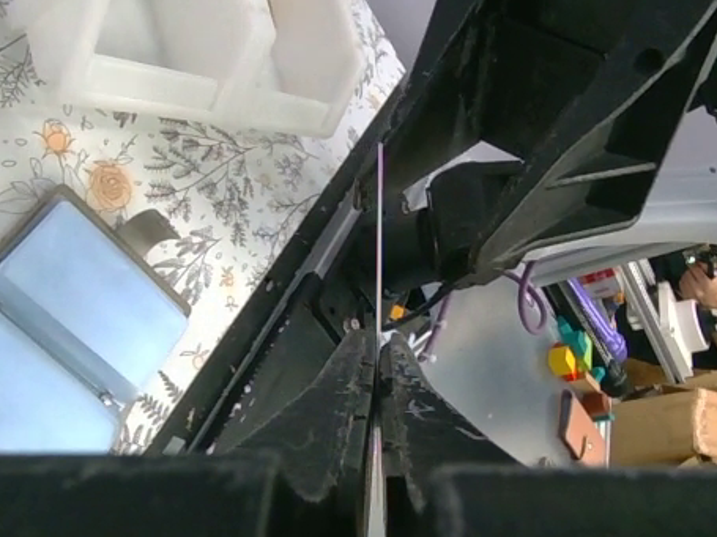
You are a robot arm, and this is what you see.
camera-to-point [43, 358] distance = 0.321 m
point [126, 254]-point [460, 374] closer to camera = point [126, 254]
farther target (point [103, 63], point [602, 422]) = point [602, 422]
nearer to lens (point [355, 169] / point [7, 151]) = point [7, 151]
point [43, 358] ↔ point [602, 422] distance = 0.836 m
